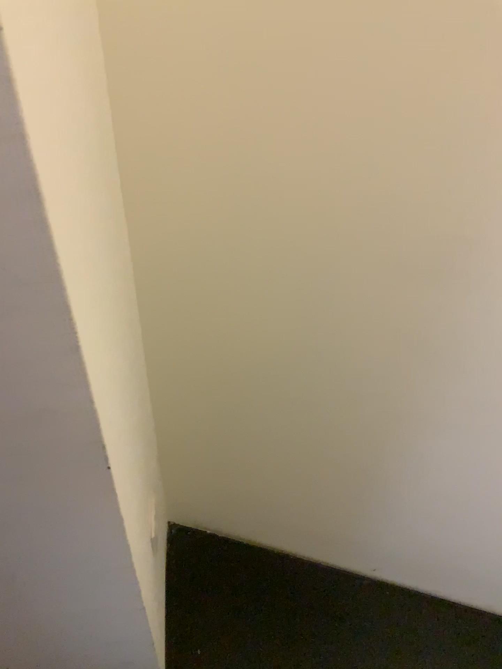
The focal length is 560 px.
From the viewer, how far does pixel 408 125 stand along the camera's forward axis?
64cm

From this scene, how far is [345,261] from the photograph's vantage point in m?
0.80

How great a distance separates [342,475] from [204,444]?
1.00 feet

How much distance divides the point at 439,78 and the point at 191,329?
0.56m

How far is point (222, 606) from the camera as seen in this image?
1.35 metres

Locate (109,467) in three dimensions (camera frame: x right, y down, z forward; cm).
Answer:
(-16, 16, 62)

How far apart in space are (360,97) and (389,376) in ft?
1.52

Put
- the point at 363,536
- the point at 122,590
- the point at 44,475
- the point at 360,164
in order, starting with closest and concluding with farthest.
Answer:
the point at 44,475 → the point at 360,164 → the point at 122,590 → the point at 363,536

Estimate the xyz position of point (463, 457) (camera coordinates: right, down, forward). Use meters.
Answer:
(0.39, 0.24, 1.01)

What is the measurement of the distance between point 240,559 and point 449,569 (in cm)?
51

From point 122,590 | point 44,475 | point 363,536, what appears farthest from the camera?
point 363,536

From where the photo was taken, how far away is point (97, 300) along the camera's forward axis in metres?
0.60

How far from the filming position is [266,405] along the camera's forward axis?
1069mm

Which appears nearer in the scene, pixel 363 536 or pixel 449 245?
pixel 449 245

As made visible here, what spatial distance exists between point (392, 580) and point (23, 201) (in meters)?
1.34

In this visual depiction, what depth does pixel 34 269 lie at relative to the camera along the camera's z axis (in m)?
0.42

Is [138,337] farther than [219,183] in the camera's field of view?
Yes

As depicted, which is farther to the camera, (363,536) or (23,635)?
(363,536)

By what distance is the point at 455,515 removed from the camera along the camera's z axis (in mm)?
1139

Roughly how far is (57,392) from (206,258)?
0.40m

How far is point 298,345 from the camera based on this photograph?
3.08 ft

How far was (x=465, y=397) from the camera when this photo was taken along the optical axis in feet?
2.98

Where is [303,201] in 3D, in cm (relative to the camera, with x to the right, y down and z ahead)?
(7, -17, 75)
